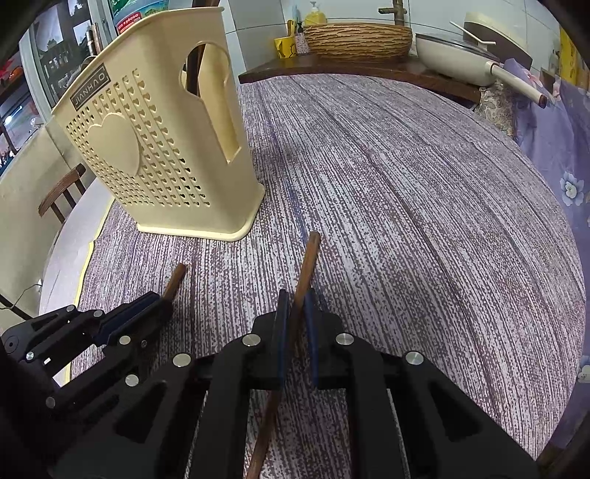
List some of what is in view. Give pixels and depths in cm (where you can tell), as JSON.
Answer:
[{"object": "woven basket", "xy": [358, 37]}, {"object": "purple striped cloth", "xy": [406, 184], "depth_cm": 17.4}, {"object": "white pan", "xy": [453, 59]}, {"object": "wooden chair", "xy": [63, 192]}]

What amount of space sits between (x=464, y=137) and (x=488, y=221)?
0.509 ft

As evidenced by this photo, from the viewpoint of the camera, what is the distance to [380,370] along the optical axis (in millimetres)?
61

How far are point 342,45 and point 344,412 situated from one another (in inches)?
30.23

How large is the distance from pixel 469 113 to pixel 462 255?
325mm

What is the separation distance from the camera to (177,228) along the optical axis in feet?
0.567

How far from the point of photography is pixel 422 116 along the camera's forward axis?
25.4cm

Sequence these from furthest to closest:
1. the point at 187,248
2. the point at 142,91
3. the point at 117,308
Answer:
the point at 187,248, the point at 117,308, the point at 142,91

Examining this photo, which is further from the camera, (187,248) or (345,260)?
(187,248)

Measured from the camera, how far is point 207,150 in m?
0.110

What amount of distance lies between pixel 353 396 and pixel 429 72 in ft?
2.521

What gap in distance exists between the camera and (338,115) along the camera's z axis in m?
0.270

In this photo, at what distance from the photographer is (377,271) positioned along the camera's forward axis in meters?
0.133

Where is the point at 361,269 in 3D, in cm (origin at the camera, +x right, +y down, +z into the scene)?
(4.1, 1.9, 13.5)

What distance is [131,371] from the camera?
3.00 inches

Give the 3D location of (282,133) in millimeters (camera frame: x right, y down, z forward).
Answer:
(-16, -126, 255)

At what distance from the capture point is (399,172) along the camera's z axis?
0.605 ft

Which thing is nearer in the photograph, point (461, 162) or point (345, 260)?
point (345, 260)
